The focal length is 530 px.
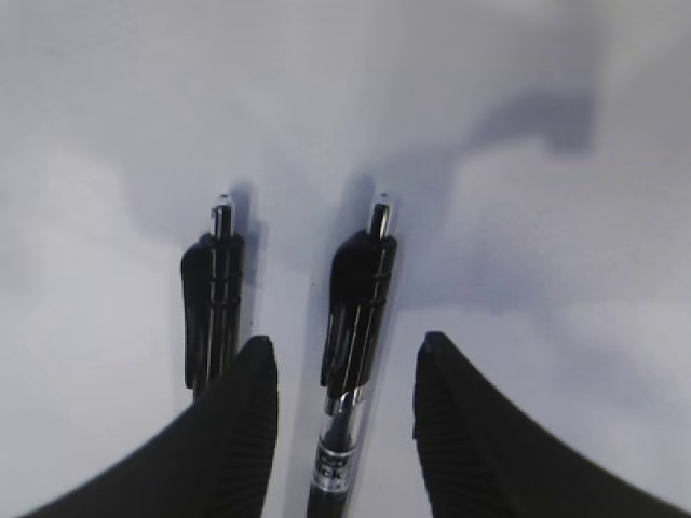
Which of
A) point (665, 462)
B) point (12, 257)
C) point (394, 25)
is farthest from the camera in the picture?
point (665, 462)

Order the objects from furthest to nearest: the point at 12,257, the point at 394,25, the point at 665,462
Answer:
the point at 665,462 → the point at 12,257 → the point at 394,25

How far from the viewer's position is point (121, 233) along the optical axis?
0.143 meters

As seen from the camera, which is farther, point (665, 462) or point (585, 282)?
point (665, 462)

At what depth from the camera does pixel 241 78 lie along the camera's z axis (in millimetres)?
128

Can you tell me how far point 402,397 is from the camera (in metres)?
0.161

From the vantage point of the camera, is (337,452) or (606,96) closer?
(606,96)

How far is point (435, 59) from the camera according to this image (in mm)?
126

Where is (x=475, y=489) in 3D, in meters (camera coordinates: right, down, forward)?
(0.018, 0.034, 0.073)

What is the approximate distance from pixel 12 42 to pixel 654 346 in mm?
186

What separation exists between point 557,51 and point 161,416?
5.92 inches

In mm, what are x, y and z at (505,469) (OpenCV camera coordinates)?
(20, 30, 68)

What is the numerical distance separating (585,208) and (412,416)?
0.079 metres

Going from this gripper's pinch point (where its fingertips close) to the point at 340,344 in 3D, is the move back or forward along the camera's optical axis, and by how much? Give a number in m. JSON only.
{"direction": "forward", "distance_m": 0.023}

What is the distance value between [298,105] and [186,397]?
9.5cm

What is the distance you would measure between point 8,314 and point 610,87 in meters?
0.171

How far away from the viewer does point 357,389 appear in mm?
151

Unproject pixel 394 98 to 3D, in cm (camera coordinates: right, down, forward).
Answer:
(1.1, -3.4, 12.9)

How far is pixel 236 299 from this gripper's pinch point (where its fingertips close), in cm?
3.8

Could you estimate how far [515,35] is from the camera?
12.3cm

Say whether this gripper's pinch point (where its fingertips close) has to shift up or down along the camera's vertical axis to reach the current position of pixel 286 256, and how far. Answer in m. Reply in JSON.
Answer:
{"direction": "up", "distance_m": 0.021}

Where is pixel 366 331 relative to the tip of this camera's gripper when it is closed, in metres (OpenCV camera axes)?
(0.006, 0.000, 0.022)

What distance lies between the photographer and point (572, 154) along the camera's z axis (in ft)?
0.437

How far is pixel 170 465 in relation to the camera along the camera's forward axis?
0.230 feet

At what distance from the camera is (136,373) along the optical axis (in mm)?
159

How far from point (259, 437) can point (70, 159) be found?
0.087m

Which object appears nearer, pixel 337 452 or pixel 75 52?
pixel 75 52
